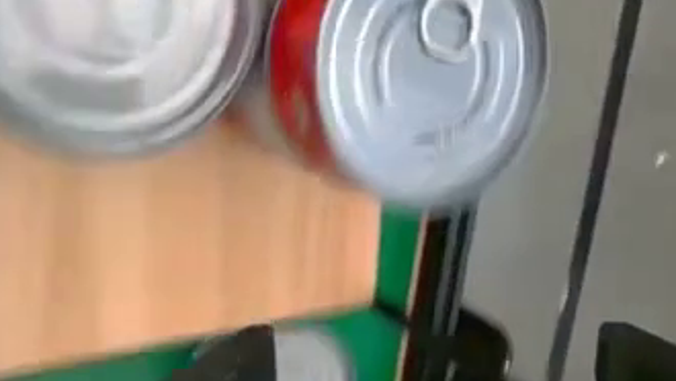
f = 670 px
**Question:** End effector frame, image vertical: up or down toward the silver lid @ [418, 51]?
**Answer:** Up in the wrist-cam view.

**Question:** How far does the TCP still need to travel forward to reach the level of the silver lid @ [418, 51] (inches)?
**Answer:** The silver lid @ [418, 51]: 4.3 in.

